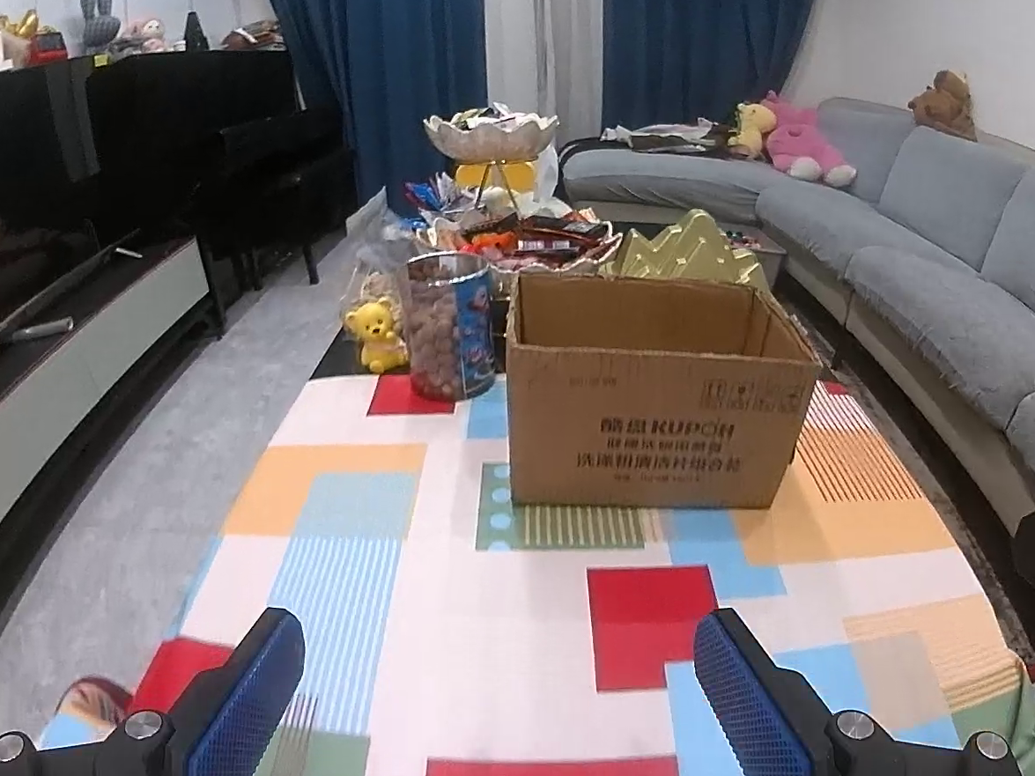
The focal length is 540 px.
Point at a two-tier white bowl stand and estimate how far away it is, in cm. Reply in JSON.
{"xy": [491, 132], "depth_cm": 61.6}
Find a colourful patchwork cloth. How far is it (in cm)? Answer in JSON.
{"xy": [523, 660], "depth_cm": 34.7}
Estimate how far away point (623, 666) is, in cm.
33.8
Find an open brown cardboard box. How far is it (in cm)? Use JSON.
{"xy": [659, 396], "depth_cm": 37.1}
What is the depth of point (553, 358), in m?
0.360
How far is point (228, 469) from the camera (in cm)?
116.1
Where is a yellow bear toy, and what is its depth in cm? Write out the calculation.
Pixel: (377, 336)
Opposite edges: (366, 301), (390, 373)
Apparent span = sqrt((390 - 366)**2 + (373 - 301)**2) = 76 px
Real span ~ 9.2 cm
Distance = focal length * real span / apparent span = 540 * 9.2 / 76 = 65.4 cm
